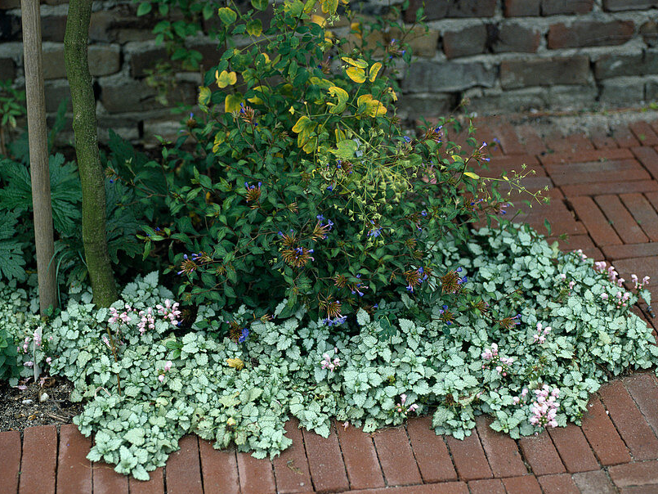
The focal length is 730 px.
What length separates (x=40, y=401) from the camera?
2.50 metres

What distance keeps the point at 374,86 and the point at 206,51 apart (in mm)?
1323

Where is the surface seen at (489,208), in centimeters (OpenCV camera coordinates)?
(61, -15, 282)

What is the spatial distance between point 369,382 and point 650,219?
175 cm

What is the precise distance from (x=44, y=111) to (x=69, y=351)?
2.78 ft

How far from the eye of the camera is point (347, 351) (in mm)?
2653

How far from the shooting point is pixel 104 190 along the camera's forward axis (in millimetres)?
2580

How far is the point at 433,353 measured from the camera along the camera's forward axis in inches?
105

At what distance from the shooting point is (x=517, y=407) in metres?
2.51

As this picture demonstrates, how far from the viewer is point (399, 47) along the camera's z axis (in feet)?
10.0

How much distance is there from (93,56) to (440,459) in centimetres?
258

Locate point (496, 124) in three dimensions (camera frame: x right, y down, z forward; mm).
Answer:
(941, -688, 4118)

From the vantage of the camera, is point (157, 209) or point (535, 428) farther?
point (157, 209)

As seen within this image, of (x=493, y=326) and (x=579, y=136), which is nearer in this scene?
(x=493, y=326)

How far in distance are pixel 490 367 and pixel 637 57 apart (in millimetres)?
2410

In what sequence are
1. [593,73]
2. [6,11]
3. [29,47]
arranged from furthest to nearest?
[593,73] > [6,11] > [29,47]

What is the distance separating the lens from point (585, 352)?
2670mm

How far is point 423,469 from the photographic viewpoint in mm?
2332

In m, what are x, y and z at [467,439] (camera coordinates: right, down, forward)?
(0.46, 0.63, 2.44)

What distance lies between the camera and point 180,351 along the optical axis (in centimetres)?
261

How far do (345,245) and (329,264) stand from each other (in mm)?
89

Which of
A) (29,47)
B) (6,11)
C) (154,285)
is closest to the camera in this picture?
(29,47)
